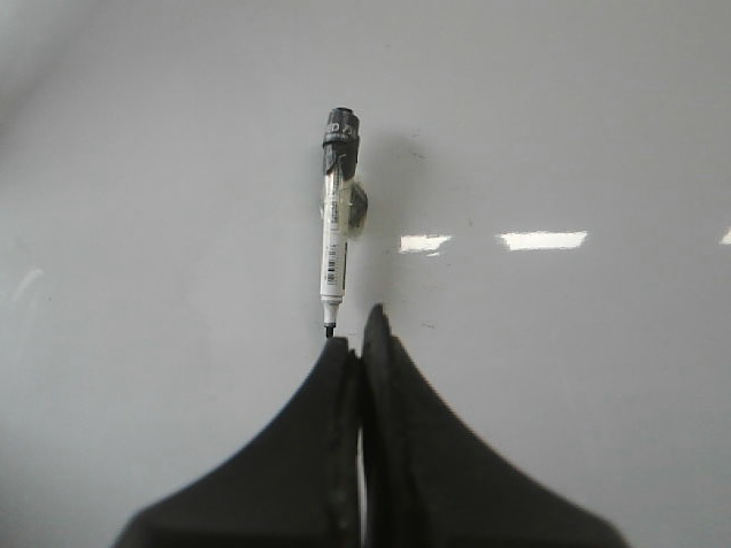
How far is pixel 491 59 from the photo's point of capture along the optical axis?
361 mm

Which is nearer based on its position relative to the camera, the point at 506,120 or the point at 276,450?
the point at 276,450

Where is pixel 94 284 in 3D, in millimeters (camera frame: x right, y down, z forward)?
(-170, 6, 357)

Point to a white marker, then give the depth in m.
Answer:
(337,223), 0.329 m

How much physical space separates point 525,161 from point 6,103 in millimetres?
337

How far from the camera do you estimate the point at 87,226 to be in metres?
0.36

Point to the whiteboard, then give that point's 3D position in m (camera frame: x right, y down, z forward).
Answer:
[570, 112], at (0.131, -0.104, 0.359)

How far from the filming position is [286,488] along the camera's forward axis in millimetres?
66

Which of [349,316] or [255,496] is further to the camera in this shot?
[349,316]

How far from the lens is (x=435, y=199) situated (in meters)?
0.36

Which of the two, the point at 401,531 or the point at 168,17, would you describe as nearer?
the point at 401,531

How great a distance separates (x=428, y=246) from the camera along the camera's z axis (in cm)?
35.6

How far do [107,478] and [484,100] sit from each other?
332mm

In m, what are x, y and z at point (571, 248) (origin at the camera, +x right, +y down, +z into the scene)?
(0.130, -0.016, 0.355)

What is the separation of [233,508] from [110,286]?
0.33 m

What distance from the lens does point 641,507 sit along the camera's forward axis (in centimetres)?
35.0

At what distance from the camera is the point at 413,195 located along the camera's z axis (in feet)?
1.17

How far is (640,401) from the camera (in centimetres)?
35.2

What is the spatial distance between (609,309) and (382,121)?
0.19m
